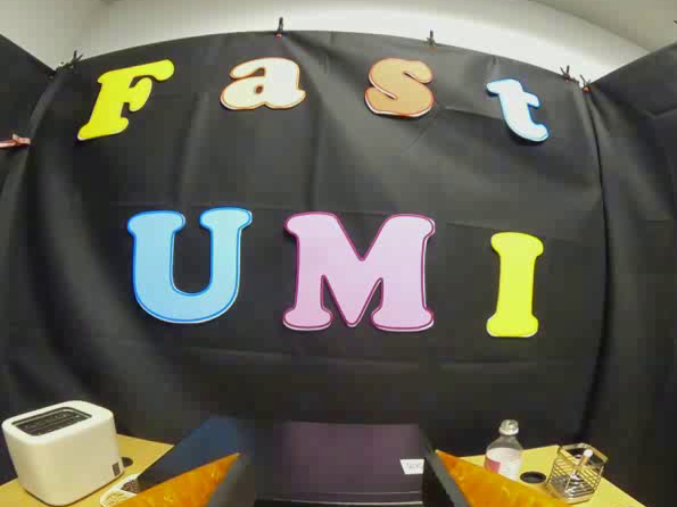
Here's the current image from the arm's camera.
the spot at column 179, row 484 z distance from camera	9.4cm.
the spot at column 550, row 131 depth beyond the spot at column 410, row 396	20.3cm.
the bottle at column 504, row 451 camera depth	45.6cm.
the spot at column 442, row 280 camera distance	88.4cm.
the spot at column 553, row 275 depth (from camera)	91.8cm.
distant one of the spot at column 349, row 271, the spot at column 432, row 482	The spot at column 349, row 271.
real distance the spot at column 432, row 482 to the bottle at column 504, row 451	48.6cm.
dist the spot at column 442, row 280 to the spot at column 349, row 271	22.8cm.
